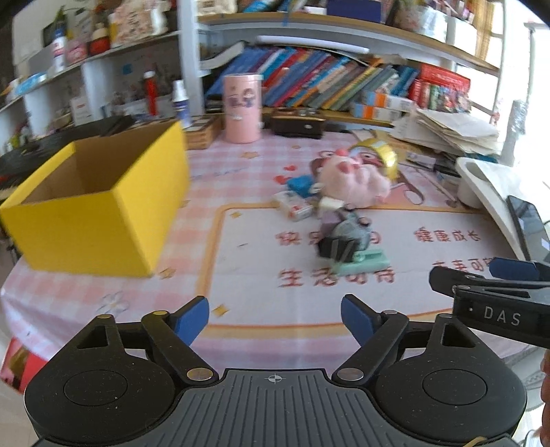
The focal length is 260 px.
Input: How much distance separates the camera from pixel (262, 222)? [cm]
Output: Looks like 34.6 cm.
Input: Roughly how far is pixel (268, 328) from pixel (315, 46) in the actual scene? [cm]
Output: roughly 69.8 cm
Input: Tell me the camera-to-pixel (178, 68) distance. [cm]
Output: It's about 72.6 cm away.
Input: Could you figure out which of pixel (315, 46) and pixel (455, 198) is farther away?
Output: Pixel (315, 46) is further away.
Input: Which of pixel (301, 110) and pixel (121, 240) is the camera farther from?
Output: Pixel (301, 110) is more distant.
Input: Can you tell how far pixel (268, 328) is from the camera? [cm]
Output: 22.9 cm, roughly.
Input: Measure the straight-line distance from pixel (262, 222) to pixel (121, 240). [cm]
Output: Roughly 18.4 cm.
